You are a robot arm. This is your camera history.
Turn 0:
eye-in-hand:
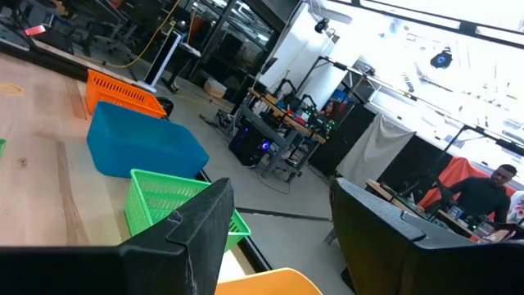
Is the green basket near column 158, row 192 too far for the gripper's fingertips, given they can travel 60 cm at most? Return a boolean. False
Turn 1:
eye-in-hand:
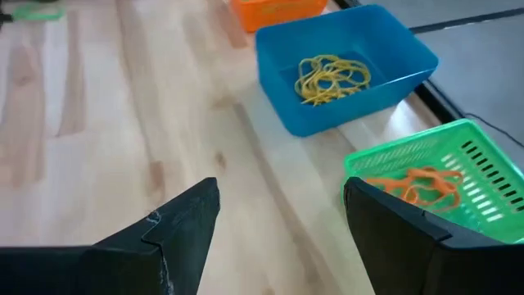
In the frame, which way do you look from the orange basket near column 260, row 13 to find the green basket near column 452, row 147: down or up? Down.
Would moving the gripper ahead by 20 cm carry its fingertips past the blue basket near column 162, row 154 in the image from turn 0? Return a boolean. False
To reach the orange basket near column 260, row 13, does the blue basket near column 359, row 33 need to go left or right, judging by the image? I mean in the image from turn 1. Left.
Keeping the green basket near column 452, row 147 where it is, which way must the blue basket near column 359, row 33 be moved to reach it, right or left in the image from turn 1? Right.
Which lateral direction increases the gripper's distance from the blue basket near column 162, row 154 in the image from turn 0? Right.
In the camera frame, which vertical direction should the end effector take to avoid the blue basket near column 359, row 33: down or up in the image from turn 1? Down.
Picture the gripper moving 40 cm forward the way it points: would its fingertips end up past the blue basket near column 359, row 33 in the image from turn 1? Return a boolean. True
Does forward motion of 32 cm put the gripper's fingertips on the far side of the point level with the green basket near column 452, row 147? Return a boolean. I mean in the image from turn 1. True
